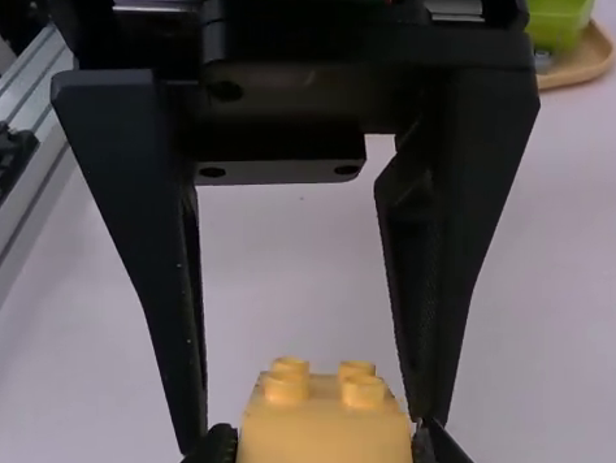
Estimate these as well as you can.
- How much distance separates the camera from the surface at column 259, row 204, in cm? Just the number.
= 38
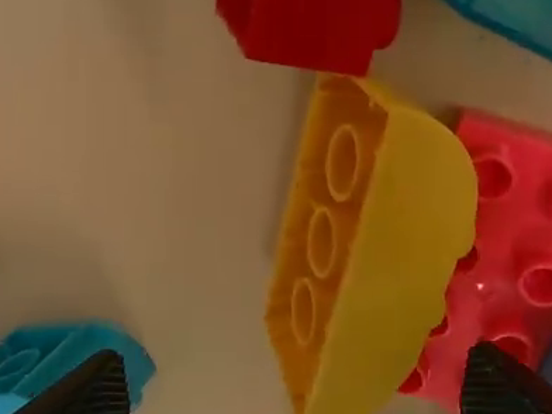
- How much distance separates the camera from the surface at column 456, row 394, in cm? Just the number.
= 11
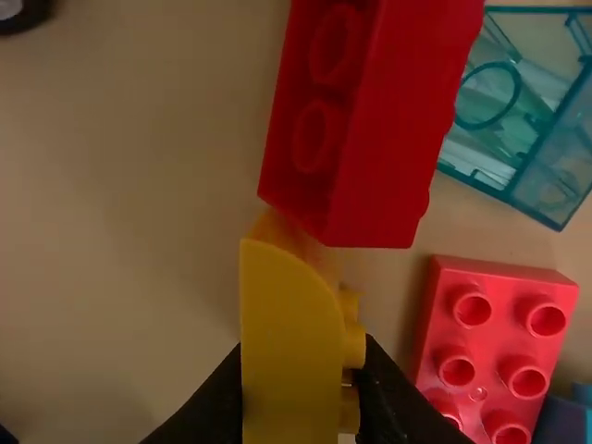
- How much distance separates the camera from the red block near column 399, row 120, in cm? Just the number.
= 6
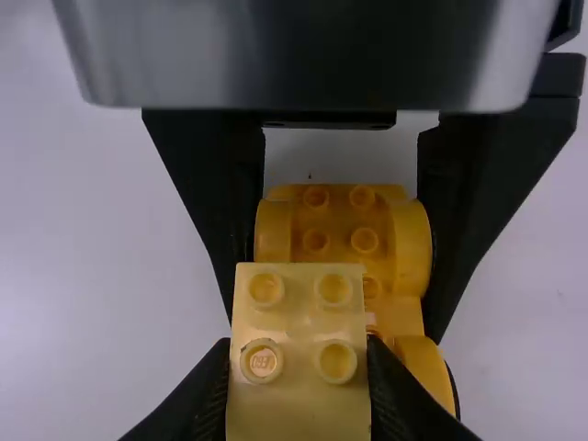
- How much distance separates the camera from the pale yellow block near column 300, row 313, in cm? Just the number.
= 9
